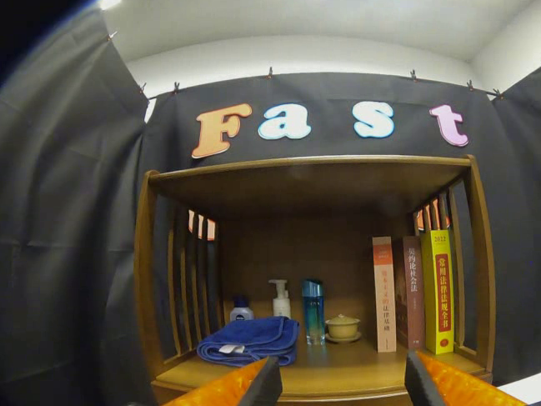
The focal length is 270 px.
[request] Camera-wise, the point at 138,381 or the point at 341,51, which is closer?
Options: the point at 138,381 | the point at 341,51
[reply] the point at 138,381
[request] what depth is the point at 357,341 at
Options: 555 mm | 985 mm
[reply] 555 mm
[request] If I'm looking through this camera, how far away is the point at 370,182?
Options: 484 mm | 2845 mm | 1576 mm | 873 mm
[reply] 484 mm
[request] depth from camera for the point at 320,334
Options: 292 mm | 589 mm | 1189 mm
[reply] 589 mm
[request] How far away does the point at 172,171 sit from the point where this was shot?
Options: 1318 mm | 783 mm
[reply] 1318 mm
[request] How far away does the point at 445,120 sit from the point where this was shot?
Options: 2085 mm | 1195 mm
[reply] 1195 mm
